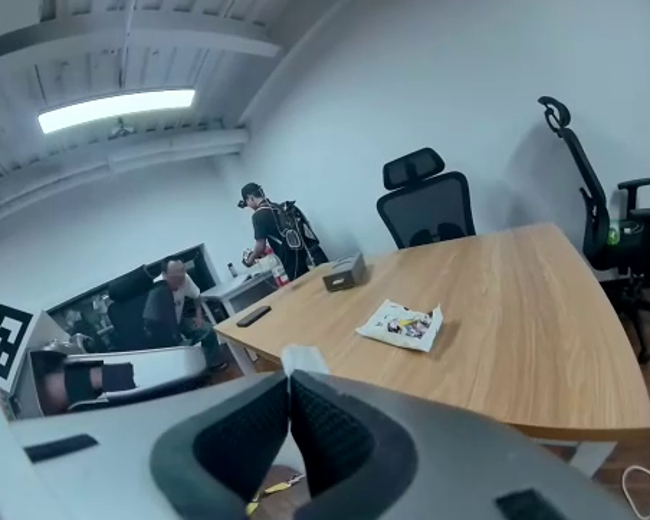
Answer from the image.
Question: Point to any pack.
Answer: 403,325

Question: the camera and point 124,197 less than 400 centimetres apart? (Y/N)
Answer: Y

